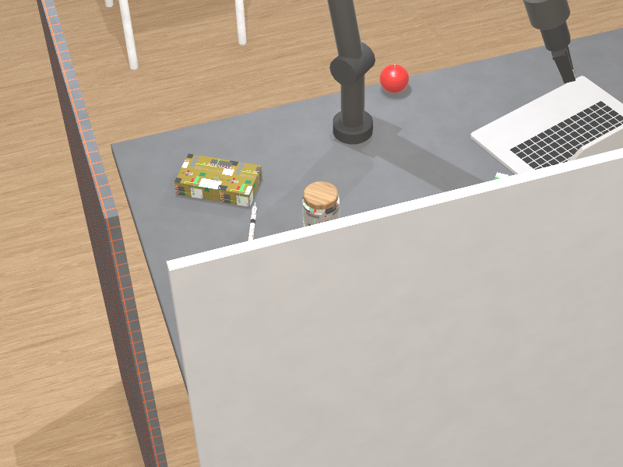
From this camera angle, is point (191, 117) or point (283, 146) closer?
point (283, 146)

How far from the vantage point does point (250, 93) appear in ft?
13.240

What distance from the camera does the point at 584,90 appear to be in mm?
2721

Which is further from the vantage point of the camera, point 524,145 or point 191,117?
point 191,117

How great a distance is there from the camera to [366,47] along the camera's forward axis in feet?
8.265

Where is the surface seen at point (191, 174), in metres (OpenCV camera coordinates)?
(-0.246, -0.120, 2.530)

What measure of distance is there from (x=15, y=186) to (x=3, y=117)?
33.4cm

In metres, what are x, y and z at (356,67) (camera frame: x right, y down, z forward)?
(0.090, -0.335, 2.491)

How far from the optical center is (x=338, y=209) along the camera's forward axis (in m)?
2.374

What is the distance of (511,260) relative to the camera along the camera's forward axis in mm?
2052

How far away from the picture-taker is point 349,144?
263.7cm

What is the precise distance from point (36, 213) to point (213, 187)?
1.323m

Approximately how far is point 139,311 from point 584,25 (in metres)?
1.887

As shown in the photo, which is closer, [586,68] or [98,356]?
[586,68]

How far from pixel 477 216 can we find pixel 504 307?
0.255 m

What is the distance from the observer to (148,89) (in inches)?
159.87

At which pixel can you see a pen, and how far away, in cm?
[252,222], 246.7 cm

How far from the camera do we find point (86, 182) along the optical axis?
84.09 inches
